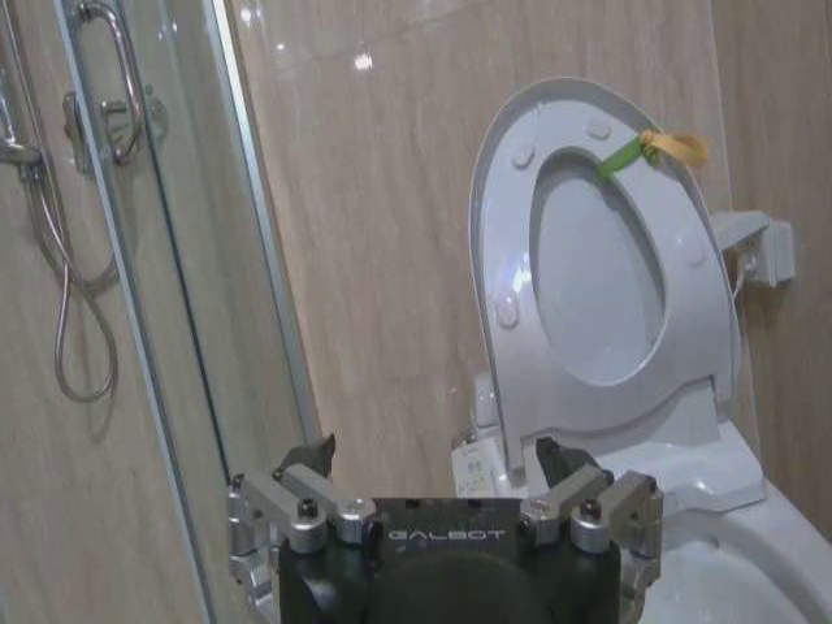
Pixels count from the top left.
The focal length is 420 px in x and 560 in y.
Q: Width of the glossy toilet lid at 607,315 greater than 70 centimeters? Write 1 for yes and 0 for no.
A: 0
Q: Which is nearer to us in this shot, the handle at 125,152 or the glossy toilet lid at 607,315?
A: The handle.
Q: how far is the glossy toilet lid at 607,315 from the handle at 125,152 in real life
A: About 0.761 meters.
